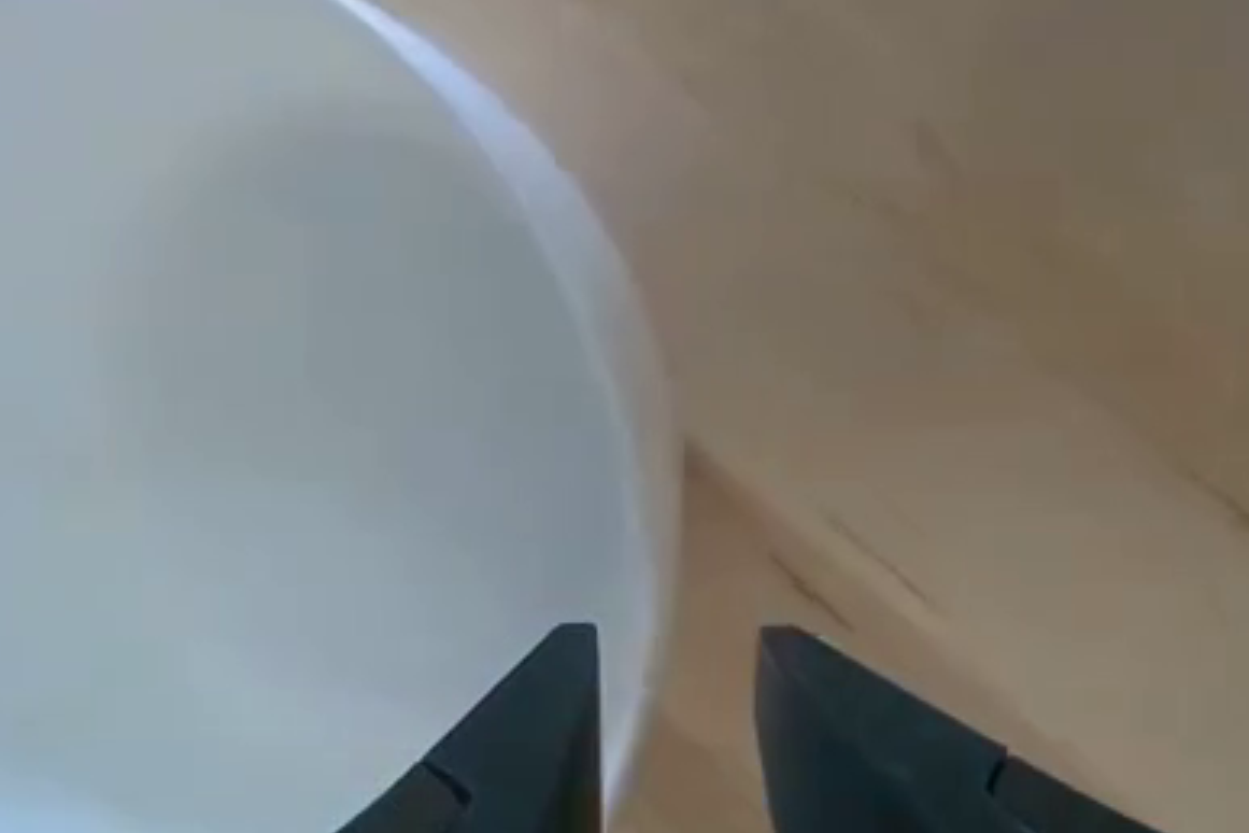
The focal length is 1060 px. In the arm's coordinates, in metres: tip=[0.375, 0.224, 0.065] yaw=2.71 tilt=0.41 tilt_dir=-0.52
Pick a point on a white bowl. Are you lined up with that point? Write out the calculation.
White bowl: pixel (208, 447)
Where the gripper would land: (843, 483)
Gap right in the image ≈ -0.121 m
Gap up in the image ≈ -0.004 m
Image right, in the arm's axes = (cos(yaw), sin(yaw)) = (cos(2.71), sin(2.71)) = (-0.908, 0.418)
Image up, in the arm's axes = (-sin(yaw), cos(yaw)) = (-0.418, -0.908)
Move = gap right × image right + gap up × image up = -0.121 × (-0.908, 0.418) + (-0.004) × (-0.418, -0.908) = (0.112, -0.047) m
Goal = tip + move = (0.375, 0.224) + (0.112, -0.047) = (0.487, 0.177) m
Distance to move = √(0.112² + (-0.047)²) = 0.121 m
Lined up (within 0.02 m)? 0.121 ≥ 0.02, so no
